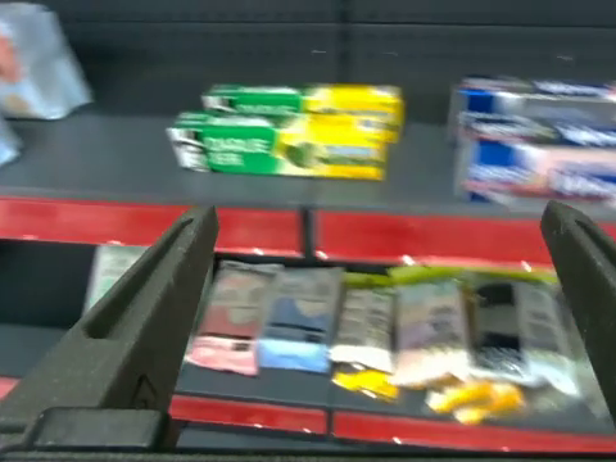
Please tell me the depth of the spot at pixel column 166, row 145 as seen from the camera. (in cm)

44.2 centimeters

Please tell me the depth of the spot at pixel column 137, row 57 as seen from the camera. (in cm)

60.1 centimeters

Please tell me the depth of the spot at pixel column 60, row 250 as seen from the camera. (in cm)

94.2 centimeters

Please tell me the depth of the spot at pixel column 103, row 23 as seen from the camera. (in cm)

58.8 centimeters

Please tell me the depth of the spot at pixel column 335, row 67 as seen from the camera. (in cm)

55.8 centimeters

